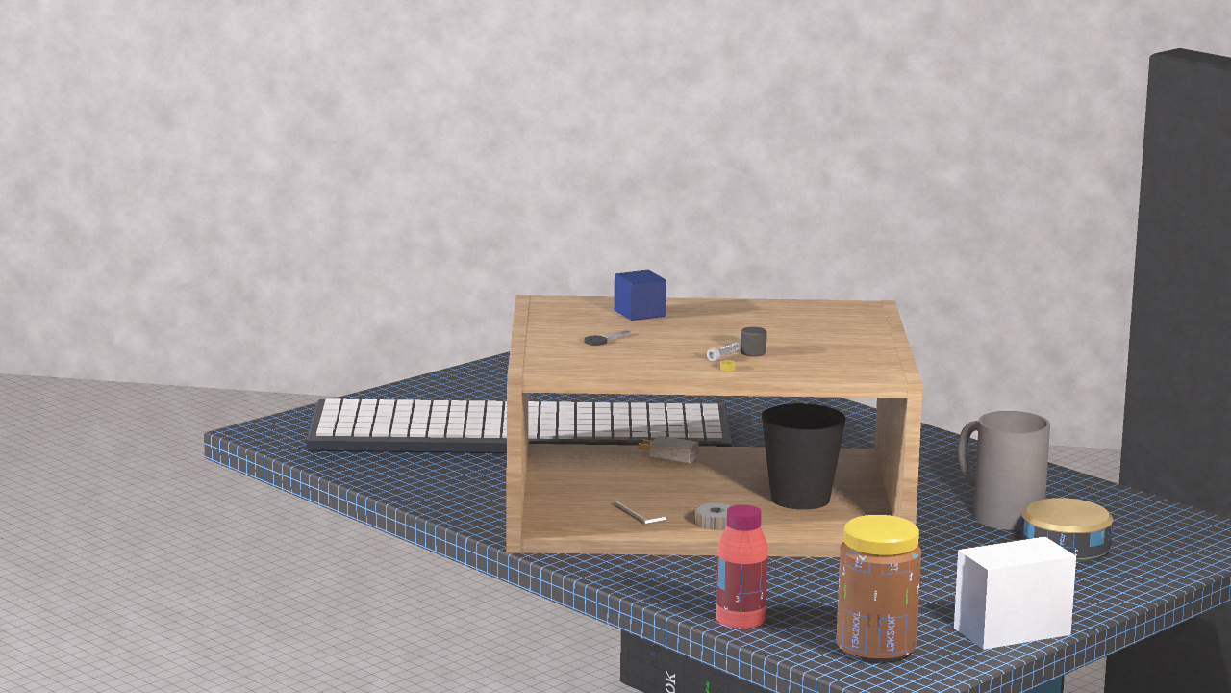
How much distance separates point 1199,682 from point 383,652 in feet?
4.079

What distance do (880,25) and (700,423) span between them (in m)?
2.434

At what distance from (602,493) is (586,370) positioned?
18.6 cm

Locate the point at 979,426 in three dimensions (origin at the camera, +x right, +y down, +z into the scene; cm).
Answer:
(34.9, 7.7, 278.4)

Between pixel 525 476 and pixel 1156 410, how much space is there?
5.193ft

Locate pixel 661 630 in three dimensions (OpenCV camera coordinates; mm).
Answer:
(40, 251, 2568)

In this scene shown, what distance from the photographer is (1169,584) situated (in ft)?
8.713

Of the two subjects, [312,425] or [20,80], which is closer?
[312,425]

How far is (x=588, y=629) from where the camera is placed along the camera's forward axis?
15.124 feet

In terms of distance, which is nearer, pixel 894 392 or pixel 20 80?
pixel 894 392

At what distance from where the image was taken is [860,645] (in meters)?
2.468

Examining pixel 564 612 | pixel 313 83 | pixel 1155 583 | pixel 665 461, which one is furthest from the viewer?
pixel 313 83

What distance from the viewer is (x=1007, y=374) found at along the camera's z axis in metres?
5.481

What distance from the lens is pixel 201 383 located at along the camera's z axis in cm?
575.4

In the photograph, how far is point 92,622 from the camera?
15.113ft

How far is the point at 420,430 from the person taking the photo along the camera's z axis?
2982mm

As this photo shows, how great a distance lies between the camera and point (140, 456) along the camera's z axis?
5358 millimetres
